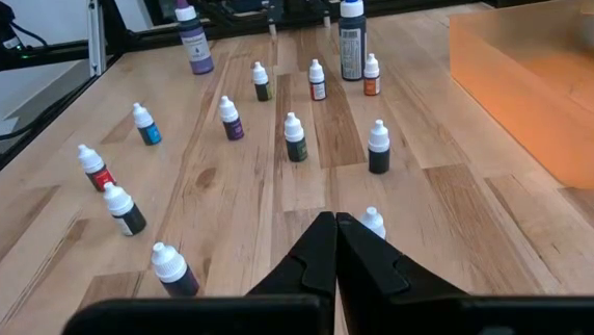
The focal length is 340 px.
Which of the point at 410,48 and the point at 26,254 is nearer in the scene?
the point at 26,254

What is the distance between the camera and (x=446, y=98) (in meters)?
0.382

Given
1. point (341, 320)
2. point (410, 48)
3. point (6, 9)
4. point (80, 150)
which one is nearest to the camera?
point (341, 320)

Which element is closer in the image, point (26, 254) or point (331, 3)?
point (26, 254)

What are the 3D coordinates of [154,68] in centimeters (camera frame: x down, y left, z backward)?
(-17.7, 25.5, -60.5)

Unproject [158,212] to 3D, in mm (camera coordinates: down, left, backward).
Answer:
(39, 121, -296)

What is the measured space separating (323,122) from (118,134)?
0.255 meters

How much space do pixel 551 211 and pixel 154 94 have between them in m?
0.502

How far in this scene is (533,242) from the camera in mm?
221

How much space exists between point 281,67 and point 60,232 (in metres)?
0.362

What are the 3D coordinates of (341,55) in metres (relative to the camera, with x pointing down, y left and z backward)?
(-0.143, -0.057, -0.433)

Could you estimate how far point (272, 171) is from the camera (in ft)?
1.054

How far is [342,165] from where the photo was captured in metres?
0.313

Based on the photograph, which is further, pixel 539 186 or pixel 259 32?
pixel 259 32

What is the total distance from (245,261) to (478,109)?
0.935 ft

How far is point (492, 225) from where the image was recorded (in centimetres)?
23.7

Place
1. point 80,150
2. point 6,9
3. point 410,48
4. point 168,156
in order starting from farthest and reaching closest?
1. point 6,9
2. point 410,48
3. point 168,156
4. point 80,150

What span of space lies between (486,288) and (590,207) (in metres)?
0.111

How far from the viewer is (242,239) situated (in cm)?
25.9

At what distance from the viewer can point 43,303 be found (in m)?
0.237

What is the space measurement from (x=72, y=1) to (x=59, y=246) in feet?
9.447

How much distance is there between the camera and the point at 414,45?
20.65 inches

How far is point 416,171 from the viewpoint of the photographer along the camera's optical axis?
29.3 cm
